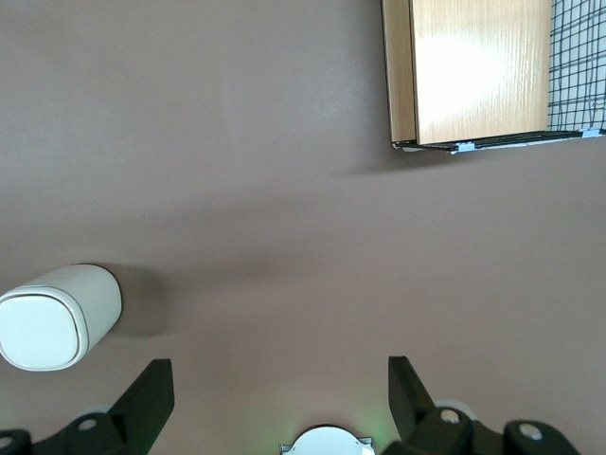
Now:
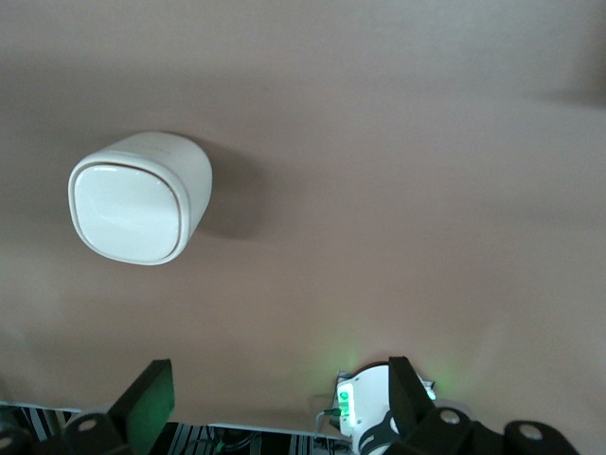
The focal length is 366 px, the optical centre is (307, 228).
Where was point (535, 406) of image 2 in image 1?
hidden
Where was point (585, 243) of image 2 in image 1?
[435, 273]
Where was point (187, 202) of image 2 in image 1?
[81, 314]
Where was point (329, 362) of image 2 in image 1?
[267, 437]
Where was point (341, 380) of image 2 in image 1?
[284, 453]
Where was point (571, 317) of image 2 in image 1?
[461, 341]
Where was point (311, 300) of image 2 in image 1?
[230, 378]
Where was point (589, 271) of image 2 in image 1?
[452, 297]
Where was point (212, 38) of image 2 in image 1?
[98, 193]
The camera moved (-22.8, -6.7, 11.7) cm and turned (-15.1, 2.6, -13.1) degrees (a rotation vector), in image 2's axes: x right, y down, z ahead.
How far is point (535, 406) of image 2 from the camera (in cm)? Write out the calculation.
Same point in image 1: hidden, so can't triangulate
Depth ≈ 72.6 cm
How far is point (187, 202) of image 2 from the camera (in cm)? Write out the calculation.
Same point in image 1: (81, 314)
Lens distortion: small
Corrected for the turn = (81, 314) rotated by (15.1, -2.6, 13.1) degrees = (56, 162)
Disparity in x = 56 - 187 = -131 px
Pixels from centre = 56 - 307 = -251 px
Depth = (focal length · move right - pixels from centre · move ahead) / disparity = (366 · (-22.8) - (-251) · 11.7) / (-131) = (-8344.8 - (-2936.7)) / (-131) = -5408.1 / (-131) = 41.3 cm
